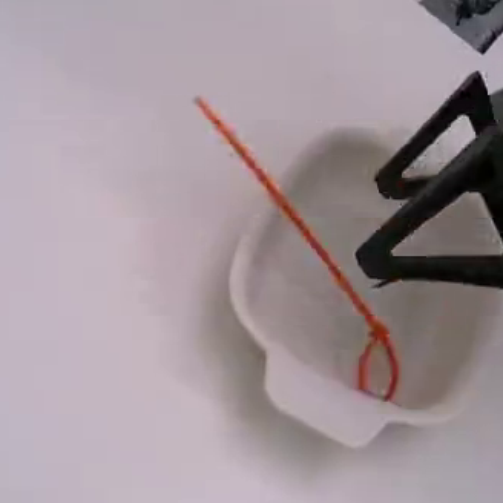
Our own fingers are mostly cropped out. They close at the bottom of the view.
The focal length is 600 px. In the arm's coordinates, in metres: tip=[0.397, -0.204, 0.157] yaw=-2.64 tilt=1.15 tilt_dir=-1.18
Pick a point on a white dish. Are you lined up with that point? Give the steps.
White dish: at (301, 393)
Going straight down, the gripper lands: below the picture
Error right in the picture ≈ 0.049 m
Error up in the picture ≈ 0.097 m
Picture right, in the arm's axes = (cos(yaw), sin(yaw)) = (cos(-2.64), sin(-2.64)) = (-0.877, -0.481)
Picture up, in the arm's axes = (-sin(yaw), cos(yaw)) = (0.481, -0.877)
Move = error right · picture right + error up · picture up = 0.049 · (-0.877, -0.481) + 0.097 · (0.481, -0.877) = (0.004, -0.109) m
New position = tip + move = (0.397, -0.204) + (0.004, -0.109) = (0.401, -0.313) m
Distance to move = √(0.004² + (-0.109)²) = 0.109 m
Lined up (within 0.02 m)? 0.109 ≥ 0.02, so no
